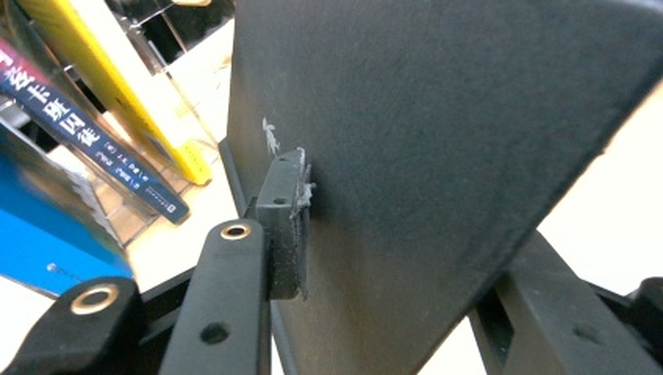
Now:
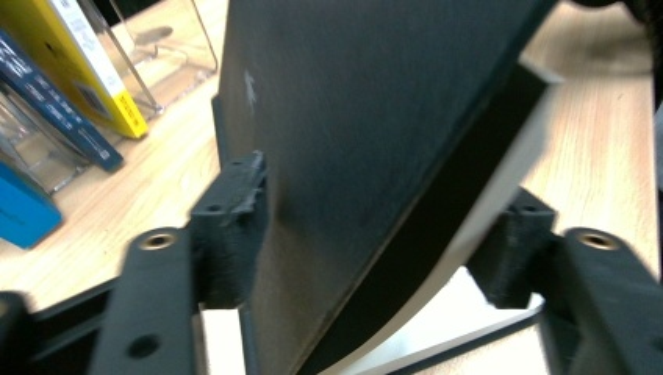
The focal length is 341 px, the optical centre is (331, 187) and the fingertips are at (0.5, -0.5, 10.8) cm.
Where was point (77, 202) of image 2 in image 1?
[147, 256]
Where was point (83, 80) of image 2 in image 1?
[150, 132]
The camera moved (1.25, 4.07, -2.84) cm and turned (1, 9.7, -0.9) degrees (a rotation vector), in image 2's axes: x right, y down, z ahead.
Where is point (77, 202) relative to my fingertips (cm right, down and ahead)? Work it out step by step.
Same point in image 1: (147, 256)
Lens distortion: small
Corrected for the turn = (147, 256) rotated by (-1, -9.7, 0.9) degrees = (62, 267)
Disparity in y = 267 − 202 = 65 px
Pixels from centre = 267 − 187 = 80 px
Depth = (focal length × move down − pixels from centre × move ahead) ÷ disparity = (341 × 4.07 − 80 × (-2.84)) ÷ 65 = (1387.87 − (-227.2)) ÷ 65 = 1615.07 ÷ 65 = 24.8 cm
Right of the camera ≈ -18.7 cm
Down from the camera ≈ 1.1 cm
Offset = (right, down, depth) − fingertips = (-18.7, 1.1, 24.8) − (0.5, -0.5, 10.8) = (-19.2, 1.6, 14.0) cm
Between the fingers? no
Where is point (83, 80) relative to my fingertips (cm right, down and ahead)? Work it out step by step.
Same point in image 1: (150, 132)
Lens distortion: small
Corrected for the turn = (150, 132) rotated by (-1, -9.7, 0.9) degrees = (70, 128)
Disparity in y = 128 − 80 = 48 px
Pixels from centre = 128 − 187 = -59 px
Depth = (focal length × move down − pixels from centre × move ahead) ÷ disparity = (341 × 4.07 − (-59) × (-2.84)) ÷ 48 = (1387.87 − 167.56) ÷ 48 = 1220.31 ÷ 48 = 25.4 cm
Right of the camera ≈ -18.7 cm
Down from the camera ≈ -8.1 cm
Offset = (right, down, depth) − fingertips = (-18.7, -8.1, 25.4) − (0.5, -0.5, 10.8) = (-19.2, -7.6, 14.6) cm
Between the fingers? no
